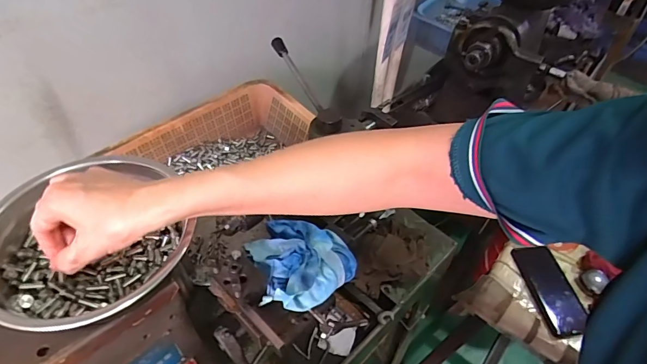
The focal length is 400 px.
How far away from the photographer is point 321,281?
1.433 feet

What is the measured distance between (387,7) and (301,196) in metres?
0.534

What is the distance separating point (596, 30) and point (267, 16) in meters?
0.848

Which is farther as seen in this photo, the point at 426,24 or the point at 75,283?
the point at 426,24

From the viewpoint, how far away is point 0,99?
24.54 inches

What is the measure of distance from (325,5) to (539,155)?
3.527 feet

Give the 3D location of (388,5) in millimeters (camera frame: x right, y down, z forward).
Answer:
(116, -317, 723)

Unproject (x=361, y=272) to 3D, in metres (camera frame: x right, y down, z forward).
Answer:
(0.061, 0.144, 0.643)

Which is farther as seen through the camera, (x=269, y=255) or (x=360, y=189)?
(x=269, y=255)

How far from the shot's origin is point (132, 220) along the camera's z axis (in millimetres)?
301

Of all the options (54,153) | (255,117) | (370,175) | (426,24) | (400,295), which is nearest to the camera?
(370,175)

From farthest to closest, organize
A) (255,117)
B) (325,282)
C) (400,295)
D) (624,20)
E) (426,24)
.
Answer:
(624,20)
(426,24)
(255,117)
(400,295)
(325,282)

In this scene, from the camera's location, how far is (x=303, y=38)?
4.303 ft

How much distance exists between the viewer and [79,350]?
330 mm

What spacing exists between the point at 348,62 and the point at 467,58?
0.715m

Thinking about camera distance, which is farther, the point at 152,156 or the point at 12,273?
the point at 152,156

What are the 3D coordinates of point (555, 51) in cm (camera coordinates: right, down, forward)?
(55.8, -31.3, 96.5)

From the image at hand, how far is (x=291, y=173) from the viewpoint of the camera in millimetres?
318

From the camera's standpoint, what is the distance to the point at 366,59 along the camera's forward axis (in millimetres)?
1434

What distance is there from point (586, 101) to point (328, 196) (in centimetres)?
61.4

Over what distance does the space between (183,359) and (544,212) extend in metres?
0.399

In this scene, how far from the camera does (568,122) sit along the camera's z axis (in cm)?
25.2

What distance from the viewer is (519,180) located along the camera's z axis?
0.877 feet
